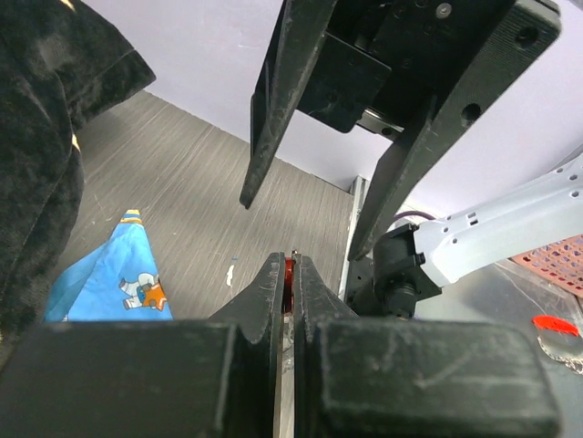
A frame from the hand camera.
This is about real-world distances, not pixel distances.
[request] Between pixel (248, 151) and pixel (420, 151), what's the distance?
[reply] approximately 0.520 m
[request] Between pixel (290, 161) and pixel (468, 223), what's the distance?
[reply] approximately 0.439 m
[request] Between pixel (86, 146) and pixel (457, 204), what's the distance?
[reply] approximately 0.681 m
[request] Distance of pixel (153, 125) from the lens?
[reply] approximately 0.593 m
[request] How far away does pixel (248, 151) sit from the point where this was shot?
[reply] approximately 0.649 m
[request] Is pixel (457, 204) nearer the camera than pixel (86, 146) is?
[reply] no
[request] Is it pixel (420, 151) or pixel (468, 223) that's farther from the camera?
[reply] pixel (468, 223)
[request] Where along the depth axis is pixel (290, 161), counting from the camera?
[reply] approximately 0.747 m
